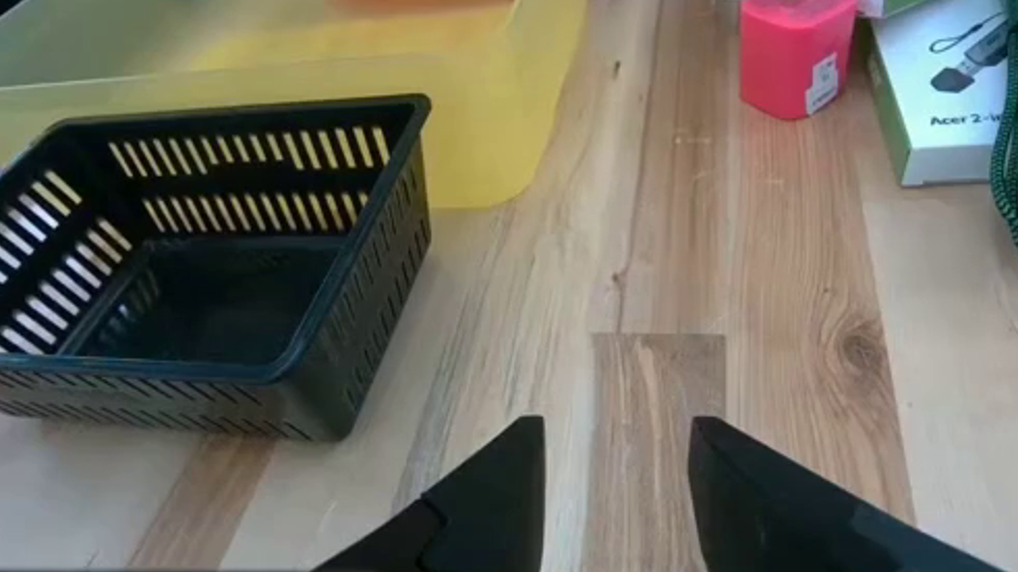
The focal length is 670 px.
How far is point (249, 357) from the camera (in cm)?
22.5
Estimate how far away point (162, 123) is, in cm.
23.4
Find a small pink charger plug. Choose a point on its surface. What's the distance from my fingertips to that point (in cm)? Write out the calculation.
Where the fingertips would meet: at (622, 449), depth ≈ 11.0 cm
Small pink charger plug: at (797, 15), depth ≈ 23.5 cm
Ahead = object depth - fingertip depth = 23.5 - 11.0 = 12.5 cm
Right of the fingertips ≈ 7.3 cm
Down from the fingertips ≈ -13.0 cm
Distance = √(ahead² + right² + down²) = √(12.5² + 7.3² + (-13.0)²) = 19.5 cm
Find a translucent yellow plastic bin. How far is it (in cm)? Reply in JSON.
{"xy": [208, 27], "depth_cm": 39.6}
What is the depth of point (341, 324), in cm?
16.8
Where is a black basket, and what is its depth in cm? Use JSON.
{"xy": [162, 284], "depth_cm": 25.7}
